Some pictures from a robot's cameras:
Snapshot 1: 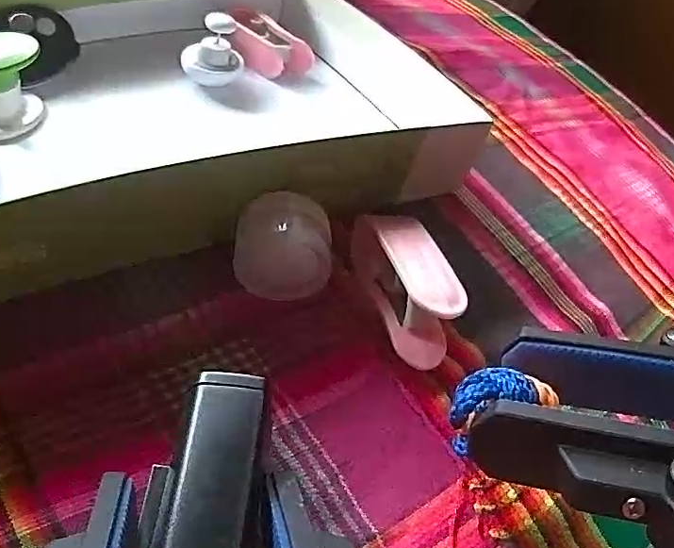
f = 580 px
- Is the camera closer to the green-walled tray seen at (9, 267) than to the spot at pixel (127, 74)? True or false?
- True.
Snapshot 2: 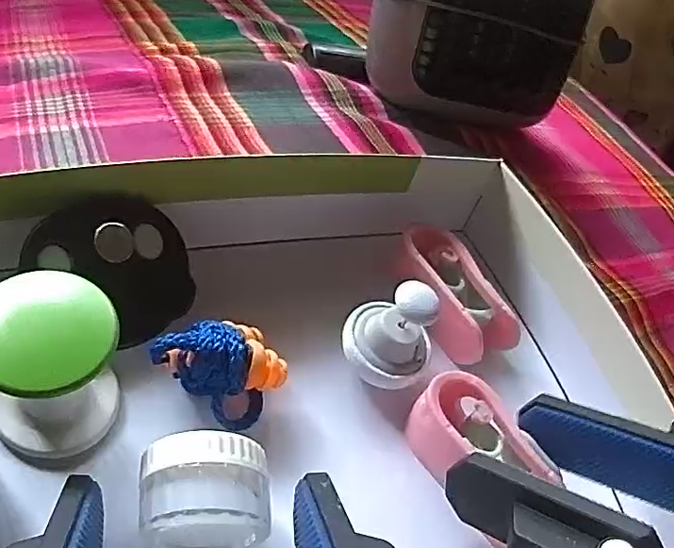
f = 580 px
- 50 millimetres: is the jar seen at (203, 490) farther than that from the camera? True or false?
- True.
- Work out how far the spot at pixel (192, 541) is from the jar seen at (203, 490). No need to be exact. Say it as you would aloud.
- Thirteen millimetres.
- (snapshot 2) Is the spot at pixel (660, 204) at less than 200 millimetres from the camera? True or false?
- False.
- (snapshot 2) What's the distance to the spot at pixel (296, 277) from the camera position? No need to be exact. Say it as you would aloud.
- One hundred eighty millimetres.
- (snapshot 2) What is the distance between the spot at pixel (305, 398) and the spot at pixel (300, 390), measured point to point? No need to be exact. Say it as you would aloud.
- Three millimetres.
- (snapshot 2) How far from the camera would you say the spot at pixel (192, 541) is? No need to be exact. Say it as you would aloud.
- One hundred four millimetres.
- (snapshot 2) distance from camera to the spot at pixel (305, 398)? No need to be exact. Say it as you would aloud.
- One hundred fifty-two millimetres.
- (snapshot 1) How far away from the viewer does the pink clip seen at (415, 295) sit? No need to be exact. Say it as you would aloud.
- One hundred fifty-one millimetres.
